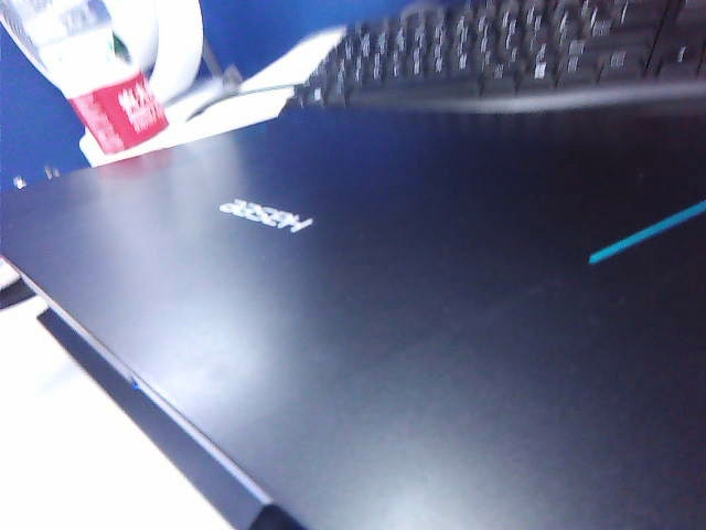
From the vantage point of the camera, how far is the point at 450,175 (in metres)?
0.219

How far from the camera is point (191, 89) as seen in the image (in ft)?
2.226

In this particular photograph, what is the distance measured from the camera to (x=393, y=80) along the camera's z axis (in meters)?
0.386

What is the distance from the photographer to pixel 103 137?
40.9 cm

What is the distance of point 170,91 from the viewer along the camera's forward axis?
623 mm

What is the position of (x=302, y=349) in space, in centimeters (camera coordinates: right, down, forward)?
(-1.4, 2.1, 12.4)

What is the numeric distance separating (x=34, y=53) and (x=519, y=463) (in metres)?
0.441

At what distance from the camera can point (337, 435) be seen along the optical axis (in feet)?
0.326

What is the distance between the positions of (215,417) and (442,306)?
62mm

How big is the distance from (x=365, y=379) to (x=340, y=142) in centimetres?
20.9

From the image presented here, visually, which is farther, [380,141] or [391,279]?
[380,141]

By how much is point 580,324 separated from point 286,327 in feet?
0.240

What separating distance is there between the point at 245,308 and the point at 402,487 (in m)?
0.075

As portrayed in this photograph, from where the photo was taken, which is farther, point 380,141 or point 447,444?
point 380,141

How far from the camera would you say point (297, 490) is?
8.5 cm

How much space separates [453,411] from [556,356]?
0.028 m

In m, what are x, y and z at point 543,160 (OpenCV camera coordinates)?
(0.080, -0.045, 0.219)

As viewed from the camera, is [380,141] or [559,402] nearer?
[559,402]

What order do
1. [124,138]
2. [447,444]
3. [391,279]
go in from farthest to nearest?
[124,138] → [391,279] → [447,444]

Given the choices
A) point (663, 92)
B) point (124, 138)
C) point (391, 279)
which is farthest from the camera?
point (124, 138)

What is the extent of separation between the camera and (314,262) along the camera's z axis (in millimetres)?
163

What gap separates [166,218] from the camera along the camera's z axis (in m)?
0.223

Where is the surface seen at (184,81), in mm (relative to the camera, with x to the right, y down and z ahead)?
(-219, -228, 632)
